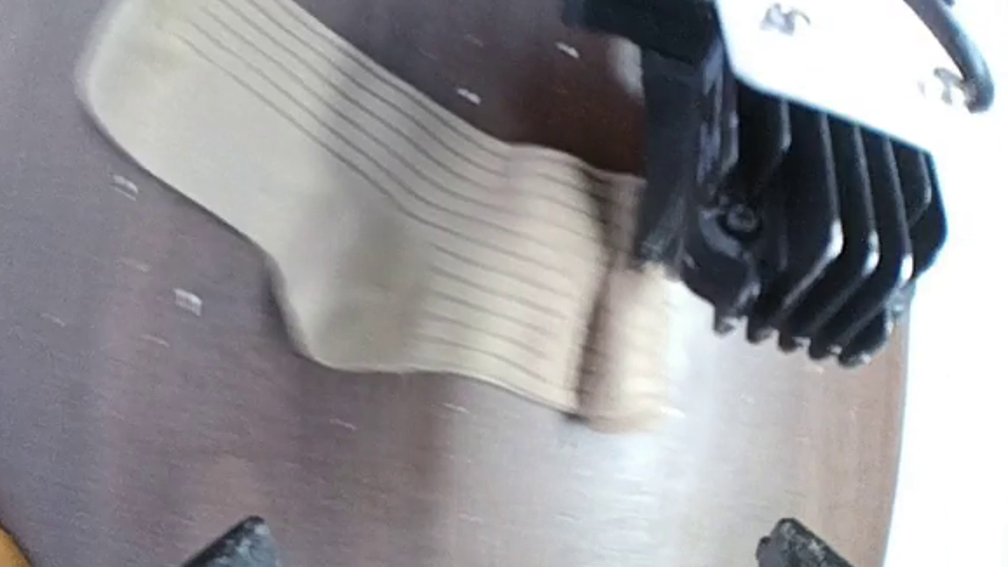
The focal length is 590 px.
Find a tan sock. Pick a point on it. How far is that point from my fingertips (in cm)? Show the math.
Where the fingertips would meet: pixel (520, 561), depth ≈ 9.3 cm
Tan sock: pixel (379, 231), depth ≈ 18.7 cm
Ahead = object depth − fingertip depth = 18.7 − 9.3 = 9.4 cm
Right of the fingertips ≈ -4.5 cm
Down from the fingertips ≈ -6.1 cm
Total distance = √(ahead² + right² + down²) = √(9.4² + (-4.5)² + (-6.1)²) = 12.1 cm
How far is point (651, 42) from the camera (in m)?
0.124
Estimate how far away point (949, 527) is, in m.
0.210
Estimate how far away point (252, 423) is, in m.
0.172
